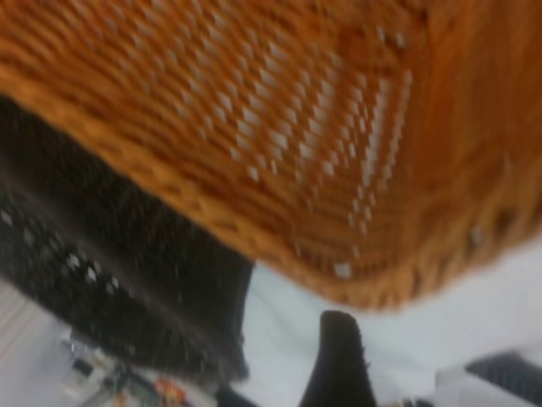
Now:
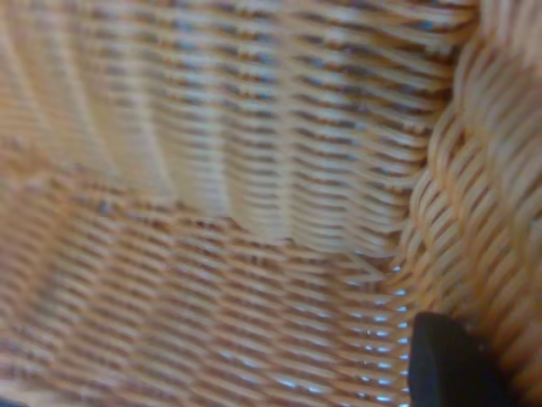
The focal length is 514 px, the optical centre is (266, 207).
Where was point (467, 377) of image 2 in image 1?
on the gripper
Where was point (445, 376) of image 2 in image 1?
on the gripper
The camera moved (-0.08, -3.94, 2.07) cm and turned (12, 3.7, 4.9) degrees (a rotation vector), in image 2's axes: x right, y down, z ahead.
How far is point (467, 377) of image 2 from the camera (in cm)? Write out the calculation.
In image 1: it moves with the camera, so can't triangulate
Depth by eye ≈ 9.4 cm
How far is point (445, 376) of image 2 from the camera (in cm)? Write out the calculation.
In image 1: it moves with the camera, so can't triangulate
Depth by eye ≈ 9.5 cm
